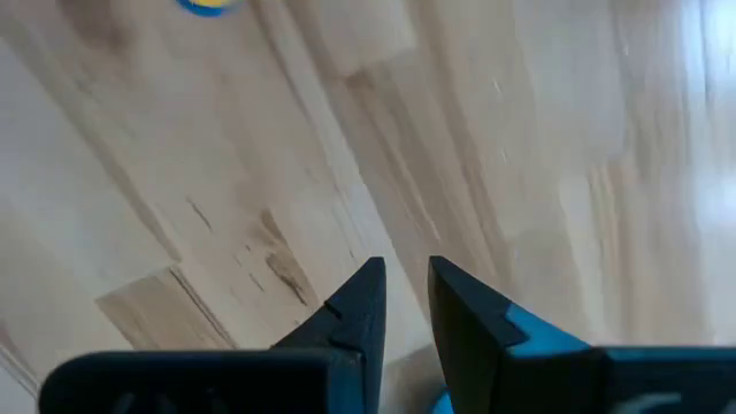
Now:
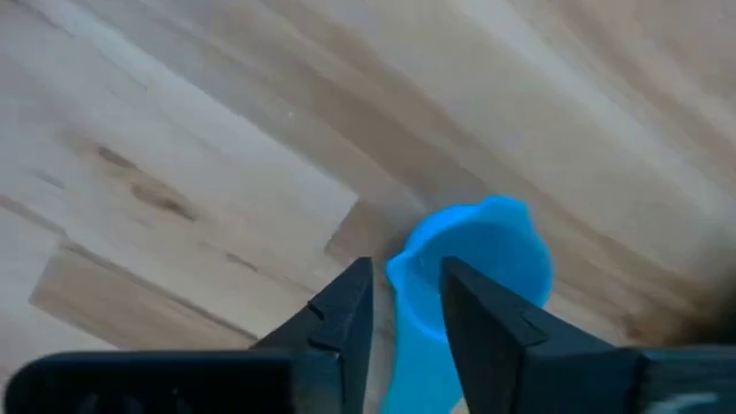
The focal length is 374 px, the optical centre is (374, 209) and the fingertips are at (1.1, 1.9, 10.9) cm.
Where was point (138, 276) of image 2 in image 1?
[222, 325]
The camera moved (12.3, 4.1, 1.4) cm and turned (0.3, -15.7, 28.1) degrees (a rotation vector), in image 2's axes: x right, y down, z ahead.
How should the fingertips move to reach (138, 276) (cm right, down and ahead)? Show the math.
Same point in image 1: (222, 325)
Lens distortion: small
With the camera's turn undone = (222, 325) rotated by (-0.3, 15.7, -28.1) degrees = (396, 353)
Shift in x = 396 - 138 = 258 px
Pixels from centre = 396 - 374 = 22 px
Depth = (focal length * move right - pixels from centre * move ahead) / shift = (374 * 12.3 - 22 * 1.4) / 258 = (4600.2 - 30.8) / 258 = 4569.4 / 258 = 17.7 cm
Right of the camera = (x - centre x) * depth / focal length = (138 - 374) * 17.7 / 374 = -11.2 cm
Down from the camera = (y - centre y) * depth / focal length = (276 - 209) * 17.7 / 374 = 3.2 cm
From the fingertips = (right, down, depth) - fingertips = (-11.2, 3.2, 17.7) - (1.1, 1.9, 10.9) = (-12.3, 1.3, 6.8) cm
Between the fingers? no
